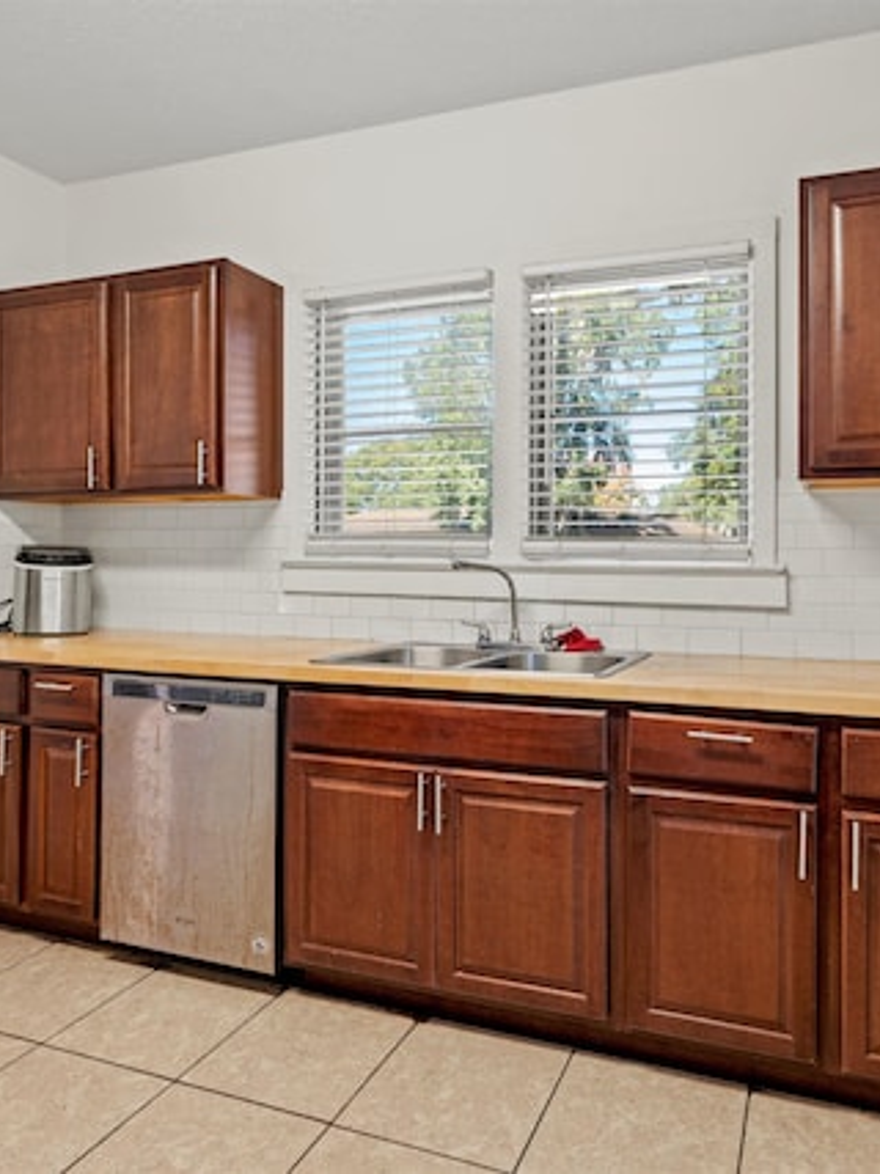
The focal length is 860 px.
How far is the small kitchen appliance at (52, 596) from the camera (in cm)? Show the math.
Endpoints: (52, 545), (52, 636)
Physical size ≈ 33.5 cm
Apparent size = 636 - 545 = 91 px
Distance = focal length * physical size / apparent size = 860 * 33.5 / 91 = 316.6 cm
